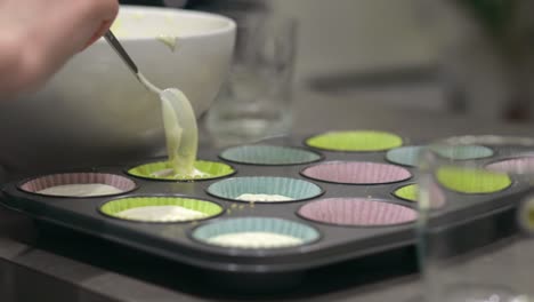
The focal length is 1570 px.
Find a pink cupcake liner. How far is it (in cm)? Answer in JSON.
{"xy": [78, 180], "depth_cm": 98.1}
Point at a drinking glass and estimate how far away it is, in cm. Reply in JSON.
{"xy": [256, 81], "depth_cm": 129.4}
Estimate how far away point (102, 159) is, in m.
1.04
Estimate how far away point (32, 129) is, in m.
1.01
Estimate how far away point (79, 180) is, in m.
0.98
